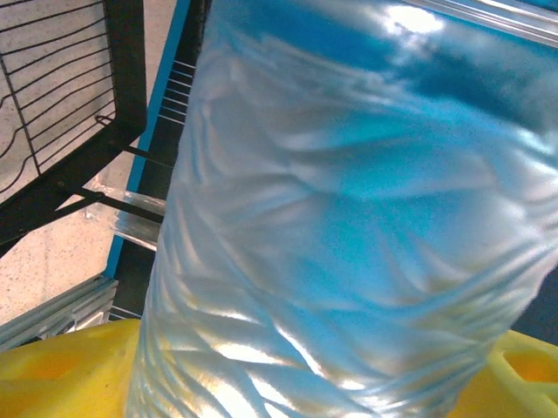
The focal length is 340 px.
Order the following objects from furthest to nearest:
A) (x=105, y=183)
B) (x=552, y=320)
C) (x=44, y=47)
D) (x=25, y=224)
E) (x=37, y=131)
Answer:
(x=552, y=320) > (x=105, y=183) > (x=37, y=131) > (x=44, y=47) > (x=25, y=224)

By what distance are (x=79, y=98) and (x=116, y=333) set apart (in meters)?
0.457

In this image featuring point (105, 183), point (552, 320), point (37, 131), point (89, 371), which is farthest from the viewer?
point (552, 320)

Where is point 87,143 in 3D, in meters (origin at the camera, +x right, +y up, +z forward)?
(-0.250, 0.085, 0.439)

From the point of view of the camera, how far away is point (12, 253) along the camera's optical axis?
41.6cm

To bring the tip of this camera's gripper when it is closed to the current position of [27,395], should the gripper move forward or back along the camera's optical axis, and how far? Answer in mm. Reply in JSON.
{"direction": "back", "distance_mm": 35}

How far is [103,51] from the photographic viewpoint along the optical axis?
1.477 feet

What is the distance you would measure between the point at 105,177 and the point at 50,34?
24.5cm

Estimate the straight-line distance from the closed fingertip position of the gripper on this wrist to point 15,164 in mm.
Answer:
418

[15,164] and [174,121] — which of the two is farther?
[174,121]

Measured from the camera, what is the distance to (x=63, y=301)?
567 millimetres

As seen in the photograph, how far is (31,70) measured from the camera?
0.354 metres

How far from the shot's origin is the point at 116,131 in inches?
18.53

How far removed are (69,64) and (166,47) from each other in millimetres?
291

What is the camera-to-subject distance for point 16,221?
332 millimetres

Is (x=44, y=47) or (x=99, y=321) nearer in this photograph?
(x=44, y=47)

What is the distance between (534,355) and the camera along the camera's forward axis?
0.068 m

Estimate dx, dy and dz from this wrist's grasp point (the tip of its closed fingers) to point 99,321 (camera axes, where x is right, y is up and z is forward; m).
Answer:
(-0.381, -0.206, 0.621)

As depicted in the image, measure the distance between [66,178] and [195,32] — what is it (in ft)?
1.365

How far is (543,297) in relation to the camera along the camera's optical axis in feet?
2.135

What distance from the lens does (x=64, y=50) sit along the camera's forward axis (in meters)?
0.387

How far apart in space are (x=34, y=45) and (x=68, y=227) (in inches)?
10.46

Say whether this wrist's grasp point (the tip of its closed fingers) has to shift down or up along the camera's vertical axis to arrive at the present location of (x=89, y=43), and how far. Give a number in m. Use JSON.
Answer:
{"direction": "up", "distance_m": 0.241}

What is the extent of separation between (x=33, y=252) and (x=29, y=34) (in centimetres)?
27.1

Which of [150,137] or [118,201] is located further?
[150,137]

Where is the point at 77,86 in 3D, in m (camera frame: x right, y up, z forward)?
(-0.255, 0.154, 0.425)

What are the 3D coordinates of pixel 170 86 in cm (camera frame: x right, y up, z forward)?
(-21.6, 24.3, 67.2)
